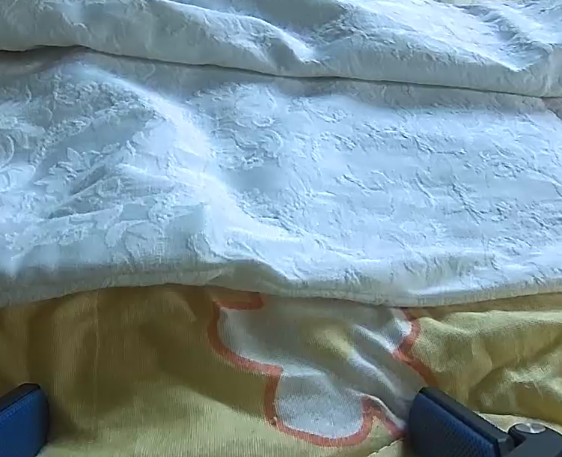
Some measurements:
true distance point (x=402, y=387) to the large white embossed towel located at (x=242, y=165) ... 104 mm
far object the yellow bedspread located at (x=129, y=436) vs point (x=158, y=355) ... point (x=158, y=355)
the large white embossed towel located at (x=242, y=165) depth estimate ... 211 mm
